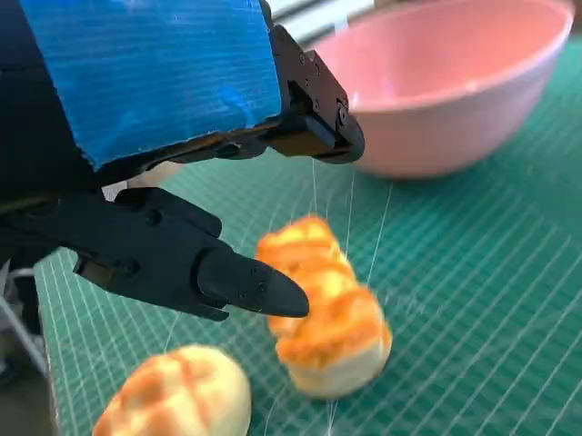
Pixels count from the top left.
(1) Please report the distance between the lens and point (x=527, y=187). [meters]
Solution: Close to 0.264 m.
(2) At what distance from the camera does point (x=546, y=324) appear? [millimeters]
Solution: Roughly 189 mm.
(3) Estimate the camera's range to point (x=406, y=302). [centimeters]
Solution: Somewhere near 22.4 cm.
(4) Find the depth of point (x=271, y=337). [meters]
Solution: It's about 0.234 m away.
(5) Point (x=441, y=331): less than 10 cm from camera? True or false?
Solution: false
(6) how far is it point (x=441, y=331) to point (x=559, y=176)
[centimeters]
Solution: Around 16.1 cm, point to point.
